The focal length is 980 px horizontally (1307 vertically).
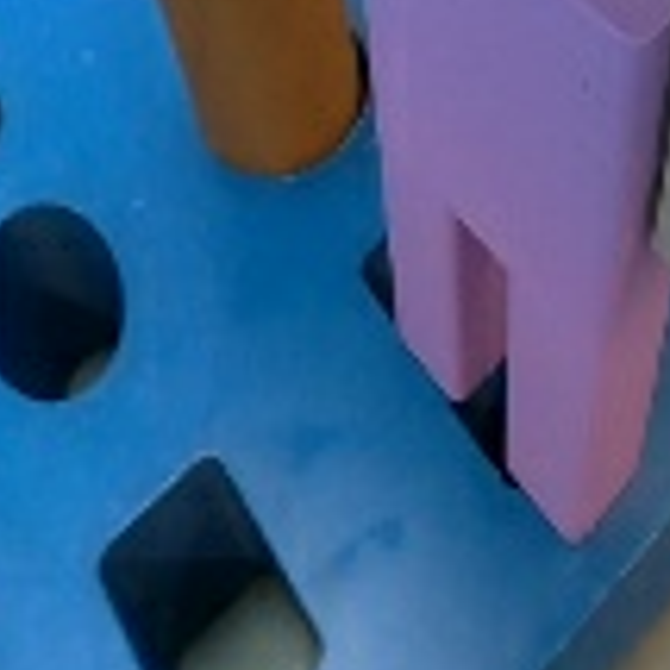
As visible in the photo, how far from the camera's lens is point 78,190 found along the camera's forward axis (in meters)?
0.244

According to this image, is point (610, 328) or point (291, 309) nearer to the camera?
point (610, 328)

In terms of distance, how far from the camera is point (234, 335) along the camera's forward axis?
22.0cm

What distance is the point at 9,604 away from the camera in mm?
204

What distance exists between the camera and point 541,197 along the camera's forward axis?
13.7 centimetres

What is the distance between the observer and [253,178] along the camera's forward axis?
0.237 m

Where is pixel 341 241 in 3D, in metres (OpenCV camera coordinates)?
(0.002, -0.016, 0.225)

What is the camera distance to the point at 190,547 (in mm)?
226

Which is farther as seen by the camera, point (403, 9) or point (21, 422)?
point (21, 422)

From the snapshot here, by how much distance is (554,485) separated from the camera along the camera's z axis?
0.178 metres

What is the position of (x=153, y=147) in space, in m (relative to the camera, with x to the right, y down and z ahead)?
(-0.043, -0.034, 0.246)

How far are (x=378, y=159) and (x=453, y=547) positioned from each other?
0.248 feet

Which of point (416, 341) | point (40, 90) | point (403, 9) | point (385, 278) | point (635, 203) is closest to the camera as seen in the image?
point (635, 203)

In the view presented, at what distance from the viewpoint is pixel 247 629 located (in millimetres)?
246

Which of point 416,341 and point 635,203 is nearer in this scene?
point 635,203

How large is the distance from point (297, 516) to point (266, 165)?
0.066m

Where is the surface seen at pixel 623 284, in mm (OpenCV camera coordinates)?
(41, -5, 136)

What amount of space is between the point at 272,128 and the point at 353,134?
22 millimetres

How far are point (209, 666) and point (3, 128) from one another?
0.368 feet

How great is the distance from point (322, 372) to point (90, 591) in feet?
0.181

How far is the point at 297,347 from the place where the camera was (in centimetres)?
21.6

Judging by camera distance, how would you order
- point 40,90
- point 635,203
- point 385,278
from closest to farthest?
1. point 635,203
2. point 385,278
3. point 40,90

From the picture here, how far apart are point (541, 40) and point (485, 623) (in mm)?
94
